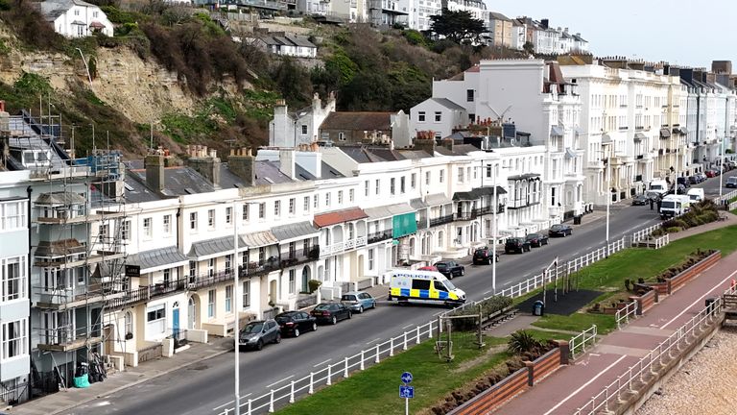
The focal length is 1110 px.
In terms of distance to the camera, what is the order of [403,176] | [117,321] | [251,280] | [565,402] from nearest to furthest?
[565,402] < [117,321] < [251,280] < [403,176]

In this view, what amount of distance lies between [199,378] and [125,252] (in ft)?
19.6

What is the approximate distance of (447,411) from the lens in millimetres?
33906

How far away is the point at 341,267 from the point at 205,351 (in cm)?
1590

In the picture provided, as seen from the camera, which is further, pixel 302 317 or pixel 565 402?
pixel 302 317

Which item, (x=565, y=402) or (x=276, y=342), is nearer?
(x=565, y=402)

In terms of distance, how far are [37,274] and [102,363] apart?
4.34 meters

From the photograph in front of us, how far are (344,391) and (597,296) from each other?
75.4 feet

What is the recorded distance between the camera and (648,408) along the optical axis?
3953 cm

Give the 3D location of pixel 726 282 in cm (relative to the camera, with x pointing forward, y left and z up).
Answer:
(6084, -1968, -414)

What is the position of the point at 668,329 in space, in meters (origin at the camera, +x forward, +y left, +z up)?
(48.47, -13.11, -5.35)

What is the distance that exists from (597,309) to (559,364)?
1177 centimetres

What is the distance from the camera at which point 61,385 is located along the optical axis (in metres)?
39.7

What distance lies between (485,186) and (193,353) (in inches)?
1482

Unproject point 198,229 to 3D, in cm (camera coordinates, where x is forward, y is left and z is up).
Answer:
(4912, 755, -96)

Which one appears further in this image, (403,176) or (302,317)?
(403,176)

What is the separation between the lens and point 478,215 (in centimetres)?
7656

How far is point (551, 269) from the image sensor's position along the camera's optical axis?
64.6 m

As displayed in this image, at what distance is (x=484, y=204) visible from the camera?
77.4 meters

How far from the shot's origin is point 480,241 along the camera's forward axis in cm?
7762

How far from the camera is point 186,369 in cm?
4288

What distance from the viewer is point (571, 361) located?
137 feet

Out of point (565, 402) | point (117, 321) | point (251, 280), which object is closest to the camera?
point (565, 402)
